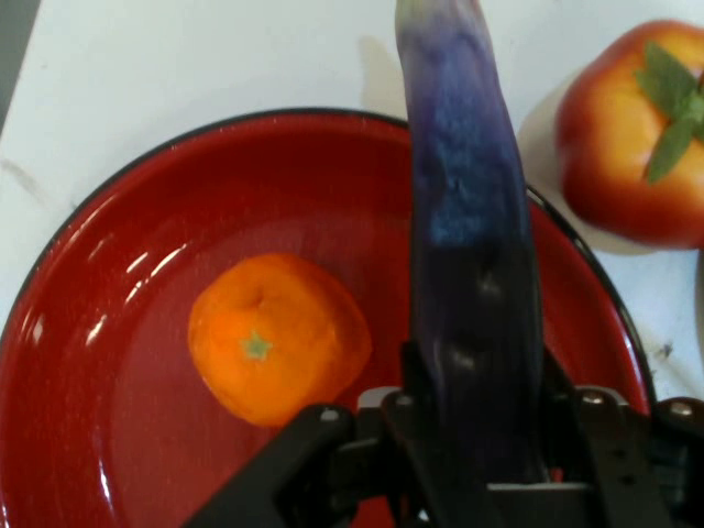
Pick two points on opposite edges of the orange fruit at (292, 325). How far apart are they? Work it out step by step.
Real span ≈ 6.4 cm
Edge pixels: (206, 384), (346, 290)
Apparent span = sqrt((346 - 206)^2 + (384 - 290)^2) = 169 px
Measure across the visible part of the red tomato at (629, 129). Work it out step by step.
Real span ≈ 6.9 cm
Edge pixels: (629, 32), (629, 239)
Apparent span = 239 - 32 = 207 px
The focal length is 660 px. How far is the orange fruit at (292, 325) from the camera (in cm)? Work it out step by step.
Distance = focal length * real span / apparent span = 660 * 6.4 / 169 = 25.0 cm
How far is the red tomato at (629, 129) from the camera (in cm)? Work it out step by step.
Distance = focal length * real span / apparent span = 660 * 6.9 / 207 = 22.0 cm
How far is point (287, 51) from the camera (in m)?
0.294
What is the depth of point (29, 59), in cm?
31.7
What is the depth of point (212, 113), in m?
0.297
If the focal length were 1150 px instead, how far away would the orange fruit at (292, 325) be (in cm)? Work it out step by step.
Distance = focal length * real span / apparent span = 1150 * 6.4 / 169 = 43.6 cm
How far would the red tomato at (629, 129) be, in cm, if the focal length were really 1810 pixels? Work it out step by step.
Distance = focal length * real span / apparent span = 1810 * 6.9 / 207 = 60.3 cm
